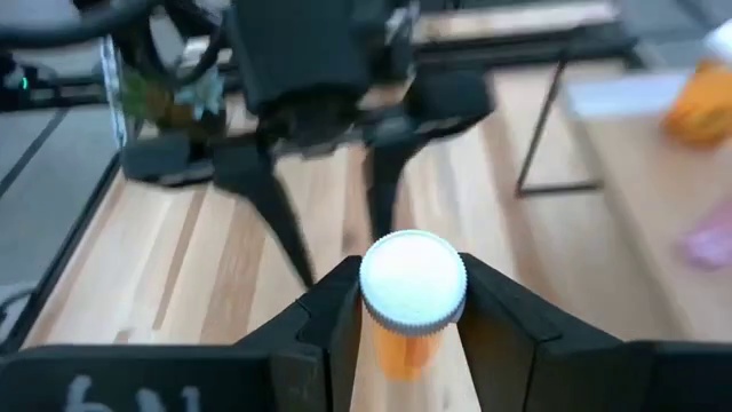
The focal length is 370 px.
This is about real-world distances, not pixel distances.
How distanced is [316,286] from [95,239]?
476mm

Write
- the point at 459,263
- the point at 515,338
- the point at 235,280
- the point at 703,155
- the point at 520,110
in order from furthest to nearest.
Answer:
the point at 520,110, the point at 235,280, the point at 703,155, the point at 459,263, the point at 515,338

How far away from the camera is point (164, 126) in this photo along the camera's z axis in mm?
479

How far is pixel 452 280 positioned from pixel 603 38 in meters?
0.62

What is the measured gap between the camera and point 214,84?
1.500 feet

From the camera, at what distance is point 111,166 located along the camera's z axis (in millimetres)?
514

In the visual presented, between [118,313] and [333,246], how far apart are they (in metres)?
0.23

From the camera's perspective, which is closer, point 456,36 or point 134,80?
point 134,80

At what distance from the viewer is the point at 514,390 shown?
0.218 ft

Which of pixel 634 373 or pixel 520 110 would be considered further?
pixel 520 110

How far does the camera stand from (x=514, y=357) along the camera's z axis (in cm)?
6.6

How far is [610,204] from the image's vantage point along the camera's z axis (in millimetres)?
395

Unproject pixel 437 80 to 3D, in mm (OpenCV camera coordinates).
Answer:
(33, -65, 188)

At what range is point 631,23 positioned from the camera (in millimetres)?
552

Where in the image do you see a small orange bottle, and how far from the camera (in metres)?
[408,300], 0.086 metres

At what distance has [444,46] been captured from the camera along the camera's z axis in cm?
57.7

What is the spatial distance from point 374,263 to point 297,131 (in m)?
0.11

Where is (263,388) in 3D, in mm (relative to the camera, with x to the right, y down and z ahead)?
(-10, 17, 36)
